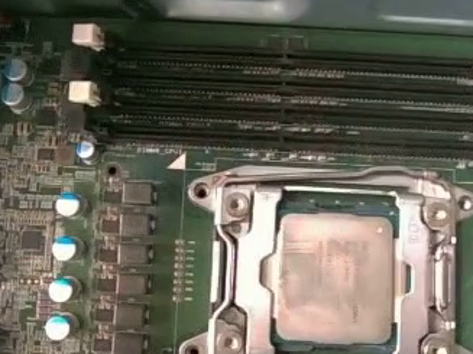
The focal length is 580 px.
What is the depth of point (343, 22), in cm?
20.9
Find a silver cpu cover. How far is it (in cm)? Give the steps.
Location: (336, 298)
Endpoints: (212, 277), (452, 280)
Span in the image = √((452 - 212)² + (280 - 277)²) = 240 px
True span ≈ 8.2 cm
Depth = focal length × true span / span in the image = 580 × 8.2 / 240 = 19.8 cm
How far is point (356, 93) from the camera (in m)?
0.206
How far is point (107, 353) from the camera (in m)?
0.195
